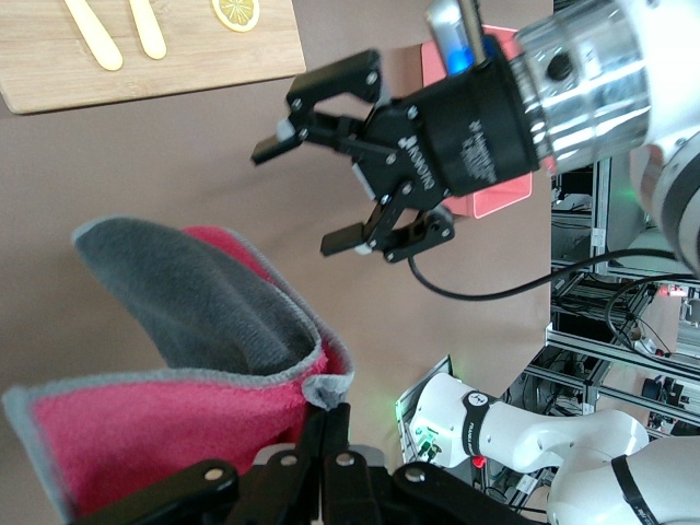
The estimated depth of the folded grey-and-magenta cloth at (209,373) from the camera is 149 mm.
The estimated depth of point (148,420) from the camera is 143 mm.
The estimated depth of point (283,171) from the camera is 582 mm.
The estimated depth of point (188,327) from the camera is 206 mm.
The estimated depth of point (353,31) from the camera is 636 mm.
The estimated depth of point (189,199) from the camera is 493 mm.
